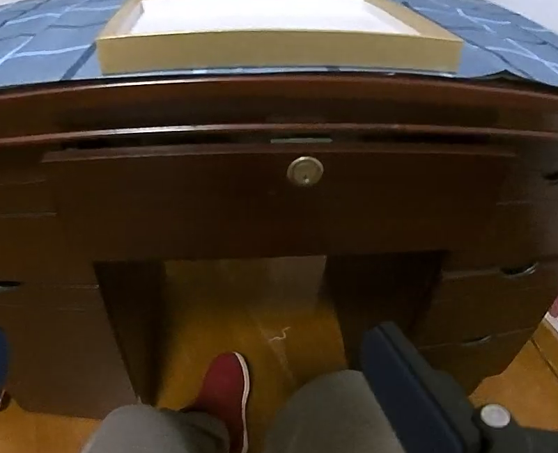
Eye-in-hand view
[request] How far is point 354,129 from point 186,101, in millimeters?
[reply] The distance is about 146mm.
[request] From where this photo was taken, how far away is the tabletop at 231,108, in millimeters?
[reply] Estimated at 332mm.
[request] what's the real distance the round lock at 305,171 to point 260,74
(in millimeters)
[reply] Best guess: 90mm.
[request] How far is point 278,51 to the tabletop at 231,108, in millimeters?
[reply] Close to 61mm.
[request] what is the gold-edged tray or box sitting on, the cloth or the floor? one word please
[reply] cloth
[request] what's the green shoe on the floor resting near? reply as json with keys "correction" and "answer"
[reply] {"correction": "the shoe is red, not green", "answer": "the opening under the desk"}
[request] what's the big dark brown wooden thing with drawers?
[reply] a desk
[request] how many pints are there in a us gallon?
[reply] there are 8 pints in a us gallon.
